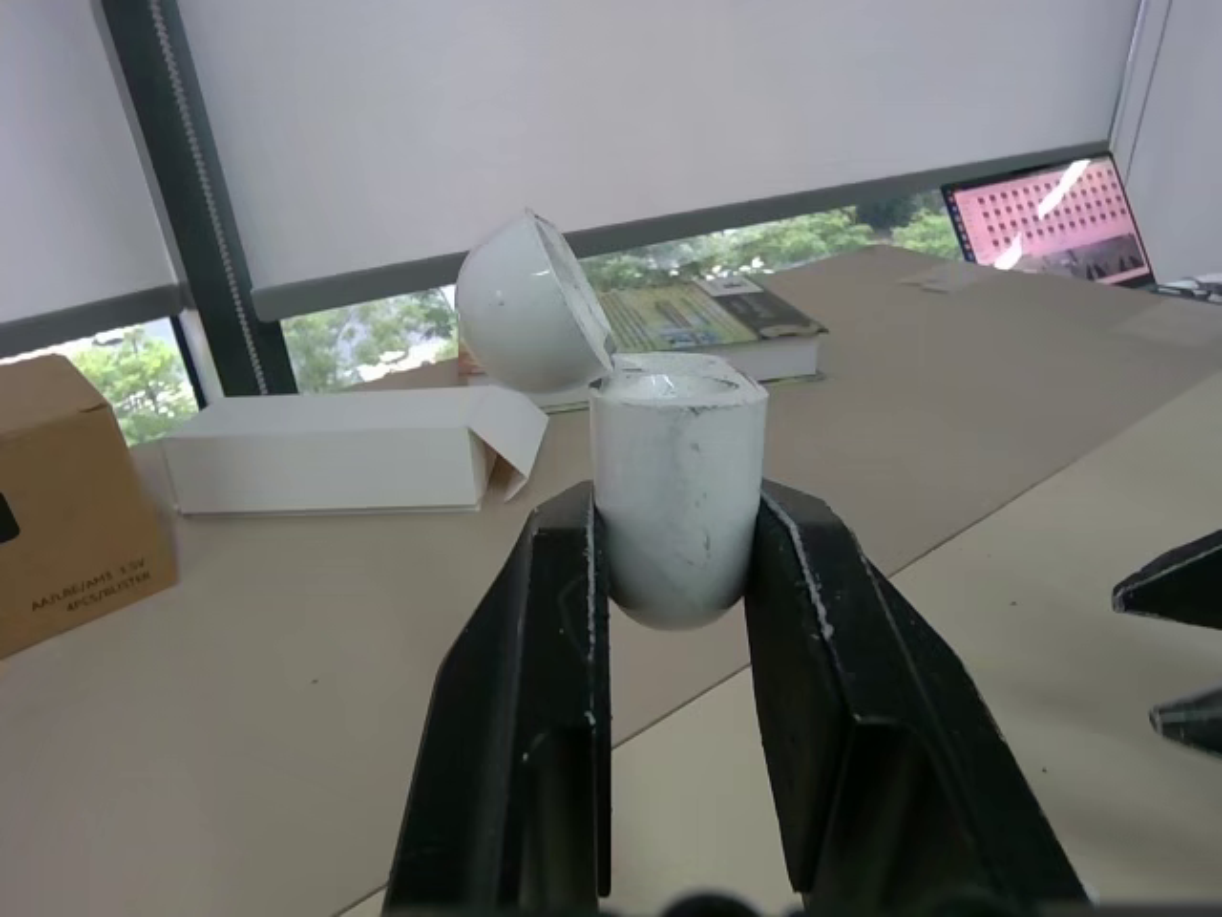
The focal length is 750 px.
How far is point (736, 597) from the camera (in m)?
0.09
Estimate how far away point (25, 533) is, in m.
0.31
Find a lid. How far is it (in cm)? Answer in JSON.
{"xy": [531, 319], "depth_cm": 8.9}
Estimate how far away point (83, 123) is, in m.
0.57
